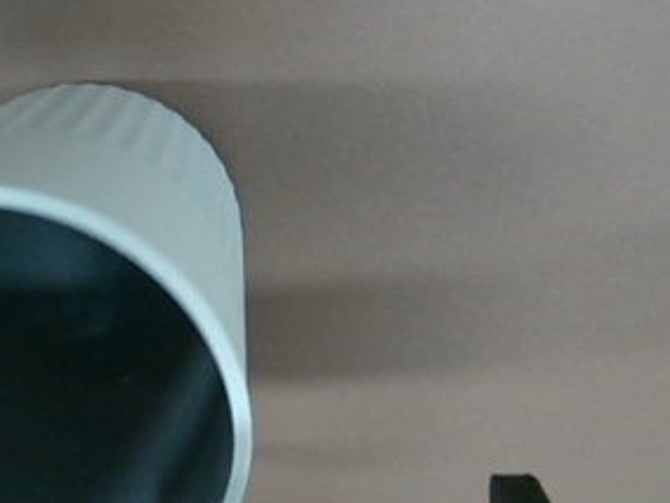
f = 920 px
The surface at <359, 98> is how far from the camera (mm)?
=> Around 225 mm
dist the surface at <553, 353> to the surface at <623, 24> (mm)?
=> Around 89 mm
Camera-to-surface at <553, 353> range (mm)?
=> Around 255 mm
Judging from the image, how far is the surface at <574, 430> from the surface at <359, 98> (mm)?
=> Around 114 mm
